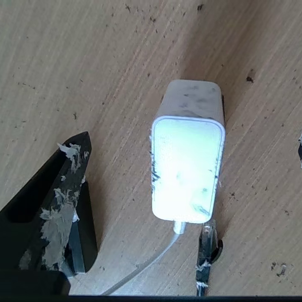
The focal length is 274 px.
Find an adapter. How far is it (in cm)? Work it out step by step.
Location: (188, 167)
Edge pixels: (151, 148), (222, 154)
Size in pixels = √((222 - 151)² + (154 - 148)²) = 71 px
True size ≈ 2.8 cm
Depth = focal length · true size / size in pixels = 274 · 2.8 / 71 = 10.8 cm
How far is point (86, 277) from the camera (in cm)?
20.2
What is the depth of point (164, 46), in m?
0.153
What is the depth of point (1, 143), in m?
0.177
